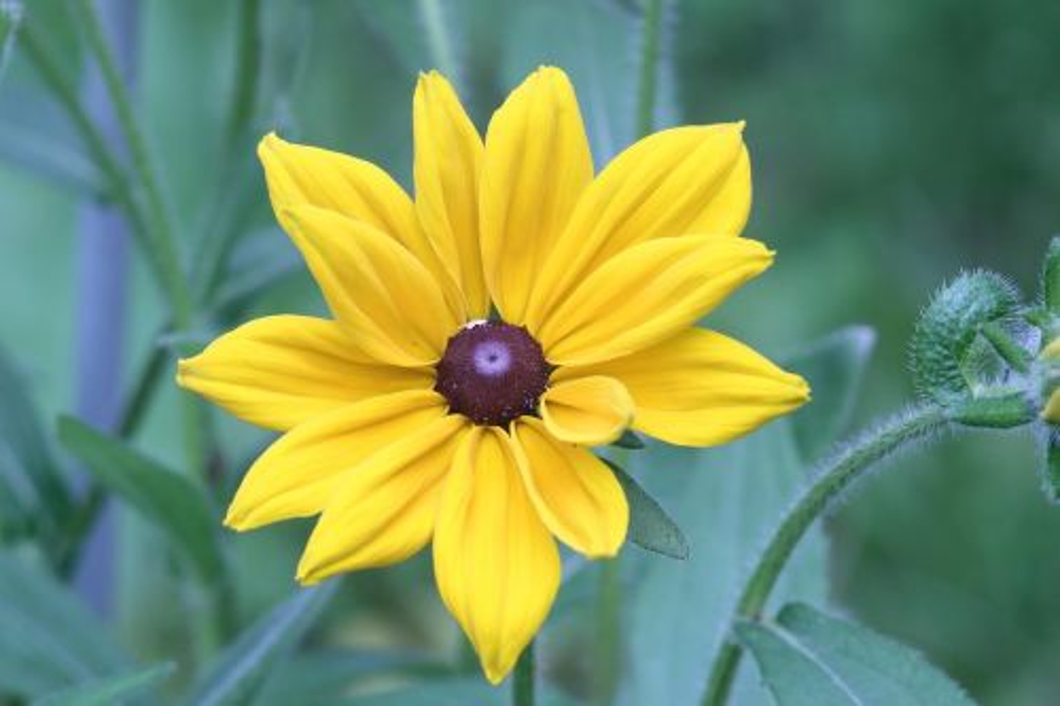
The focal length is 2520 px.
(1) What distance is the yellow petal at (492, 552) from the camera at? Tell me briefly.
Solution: I'd say 12.9 inches.
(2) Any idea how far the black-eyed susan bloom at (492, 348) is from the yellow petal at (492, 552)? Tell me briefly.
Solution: Around 1.5 inches.
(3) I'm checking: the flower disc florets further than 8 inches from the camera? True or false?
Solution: true
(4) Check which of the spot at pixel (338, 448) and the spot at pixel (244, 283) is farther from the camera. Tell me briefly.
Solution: It would be the spot at pixel (244, 283).
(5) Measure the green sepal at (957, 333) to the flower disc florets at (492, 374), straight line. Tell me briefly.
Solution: Somewhere around 2.5 inches.
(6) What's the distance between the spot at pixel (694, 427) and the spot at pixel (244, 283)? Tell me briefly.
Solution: Around 7.3 inches, point to point.
